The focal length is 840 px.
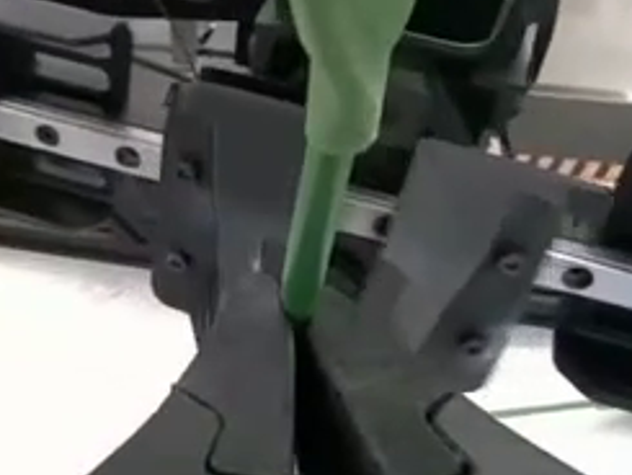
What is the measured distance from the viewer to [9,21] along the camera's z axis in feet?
0.541

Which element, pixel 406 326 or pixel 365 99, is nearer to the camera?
pixel 365 99

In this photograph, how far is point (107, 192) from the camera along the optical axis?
0.644 feet

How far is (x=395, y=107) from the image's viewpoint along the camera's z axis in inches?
6.89

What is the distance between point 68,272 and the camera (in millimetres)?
497

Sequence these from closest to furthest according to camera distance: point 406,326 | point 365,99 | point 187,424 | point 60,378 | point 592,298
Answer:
point 187,424, point 365,99, point 406,326, point 592,298, point 60,378

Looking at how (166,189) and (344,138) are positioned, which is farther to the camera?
(166,189)

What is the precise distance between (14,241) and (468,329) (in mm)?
405

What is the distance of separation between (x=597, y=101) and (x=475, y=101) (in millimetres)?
2759

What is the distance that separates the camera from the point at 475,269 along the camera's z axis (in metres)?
0.158

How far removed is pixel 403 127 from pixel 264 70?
3.3cm

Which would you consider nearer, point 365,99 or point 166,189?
point 365,99

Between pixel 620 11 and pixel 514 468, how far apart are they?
383.1cm

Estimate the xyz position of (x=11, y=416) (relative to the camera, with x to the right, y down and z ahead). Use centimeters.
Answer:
(-15.1, 8.9, 40.2)

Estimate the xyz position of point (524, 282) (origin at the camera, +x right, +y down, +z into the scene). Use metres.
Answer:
(0.038, 0.008, 0.161)

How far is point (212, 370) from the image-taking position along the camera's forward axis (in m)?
0.078

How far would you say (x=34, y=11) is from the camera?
0.171 metres

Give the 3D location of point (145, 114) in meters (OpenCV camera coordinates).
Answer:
(-0.039, -0.028, 0.185)

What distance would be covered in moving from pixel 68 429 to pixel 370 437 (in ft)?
1.188

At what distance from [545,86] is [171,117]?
2871mm

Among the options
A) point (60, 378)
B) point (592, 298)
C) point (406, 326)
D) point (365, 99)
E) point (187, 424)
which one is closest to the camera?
point (187, 424)

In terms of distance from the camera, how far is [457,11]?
172 millimetres

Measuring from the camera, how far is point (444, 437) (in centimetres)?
6.8
